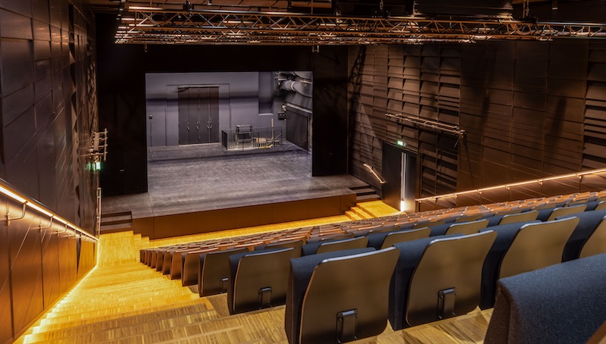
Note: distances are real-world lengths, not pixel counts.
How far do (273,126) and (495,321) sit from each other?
2463 cm

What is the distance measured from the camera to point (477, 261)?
3182mm

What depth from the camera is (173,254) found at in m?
8.23

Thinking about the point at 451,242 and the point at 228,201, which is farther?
the point at 228,201

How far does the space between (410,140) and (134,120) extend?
8.95m

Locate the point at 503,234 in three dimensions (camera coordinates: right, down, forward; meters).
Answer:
(1.31, 0.41, 3.45)

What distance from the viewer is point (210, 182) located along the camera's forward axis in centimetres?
1873

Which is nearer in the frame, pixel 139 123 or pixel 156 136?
pixel 139 123

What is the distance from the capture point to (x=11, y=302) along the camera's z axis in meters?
3.51

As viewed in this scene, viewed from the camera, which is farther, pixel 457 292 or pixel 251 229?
pixel 251 229

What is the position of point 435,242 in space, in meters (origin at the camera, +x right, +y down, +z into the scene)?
(0.74, 0.40, 2.94)

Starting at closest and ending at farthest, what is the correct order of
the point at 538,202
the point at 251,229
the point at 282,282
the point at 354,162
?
1. the point at 282,282
2. the point at 538,202
3. the point at 251,229
4. the point at 354,162

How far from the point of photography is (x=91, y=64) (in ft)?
44.3

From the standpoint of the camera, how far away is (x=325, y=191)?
1797cm

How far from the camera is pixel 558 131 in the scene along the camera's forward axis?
36.7 feet

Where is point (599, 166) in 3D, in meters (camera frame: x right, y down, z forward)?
(5.79, -0.11, 10.27)

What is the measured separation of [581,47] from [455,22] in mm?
2799

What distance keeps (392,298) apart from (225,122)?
22.7 meters

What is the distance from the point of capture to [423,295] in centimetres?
301

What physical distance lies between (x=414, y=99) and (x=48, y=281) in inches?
513

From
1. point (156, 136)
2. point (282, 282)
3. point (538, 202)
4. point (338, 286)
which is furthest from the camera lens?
point (156, 136)

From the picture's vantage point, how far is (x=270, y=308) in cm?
404

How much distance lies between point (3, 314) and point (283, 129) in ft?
76.1
